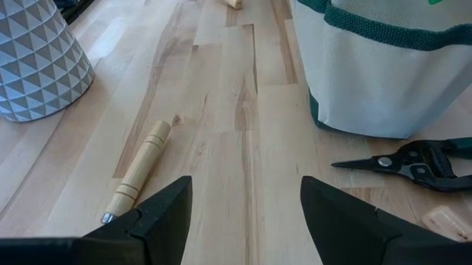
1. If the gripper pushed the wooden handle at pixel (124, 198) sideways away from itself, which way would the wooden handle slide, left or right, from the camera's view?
left
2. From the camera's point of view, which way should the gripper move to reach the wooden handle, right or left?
left
